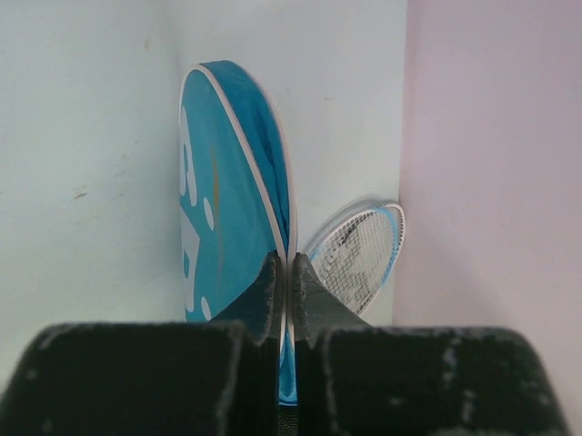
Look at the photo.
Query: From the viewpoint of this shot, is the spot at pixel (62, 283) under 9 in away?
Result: No.
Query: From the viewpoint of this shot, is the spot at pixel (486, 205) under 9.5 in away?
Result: No.
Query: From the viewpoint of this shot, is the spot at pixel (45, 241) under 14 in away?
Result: Yes.
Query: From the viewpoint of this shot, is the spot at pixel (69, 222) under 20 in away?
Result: Yes.
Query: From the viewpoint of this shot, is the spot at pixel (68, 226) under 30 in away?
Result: Yes.
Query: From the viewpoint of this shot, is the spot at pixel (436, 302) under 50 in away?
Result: Yes.
